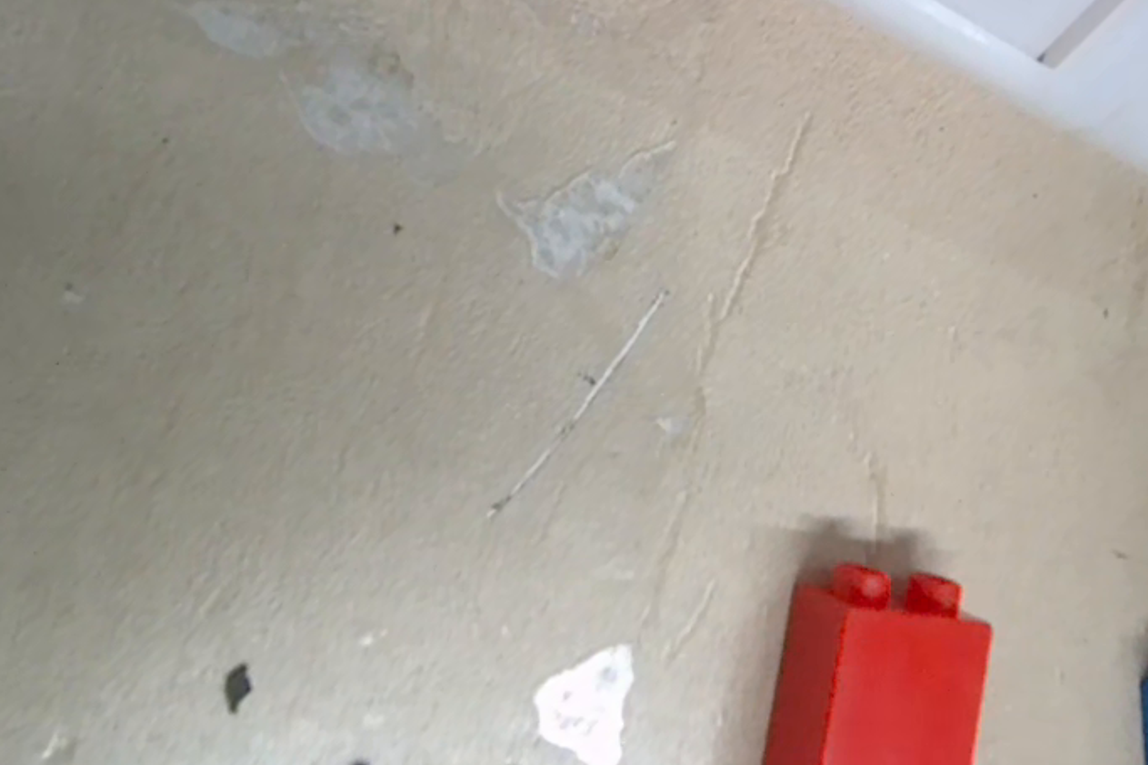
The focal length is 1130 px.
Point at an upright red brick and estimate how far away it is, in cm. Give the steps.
Pixel: (873, 733)
Edge pixels: (773, 707), (976, 741)
Apparent size = sqrt((976 - 773)^2 + (741 - 707)^2) = 206 px
Real size ≈ 3.6 cm
Distance = focal length * real size / apparent size = 1130 * 3.6 / 206 = 19.7 cm
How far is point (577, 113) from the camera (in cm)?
17.6
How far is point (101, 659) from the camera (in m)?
0.144
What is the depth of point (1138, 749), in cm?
23.4
